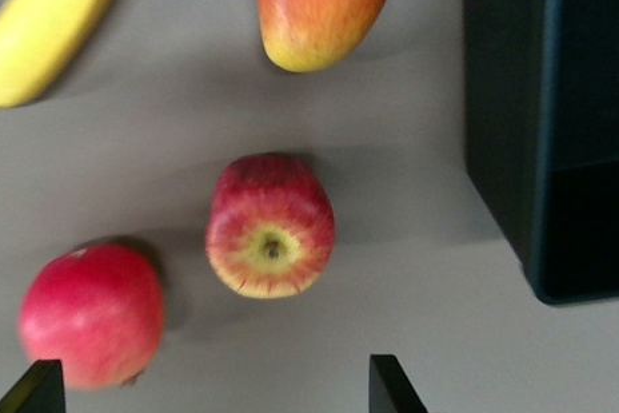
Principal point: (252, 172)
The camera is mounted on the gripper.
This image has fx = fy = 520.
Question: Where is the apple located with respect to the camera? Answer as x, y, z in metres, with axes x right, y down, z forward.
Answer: (0.009, 0.025, 0.247)

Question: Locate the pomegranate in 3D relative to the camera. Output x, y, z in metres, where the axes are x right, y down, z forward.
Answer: (-0.082, 0.073, 0.267)

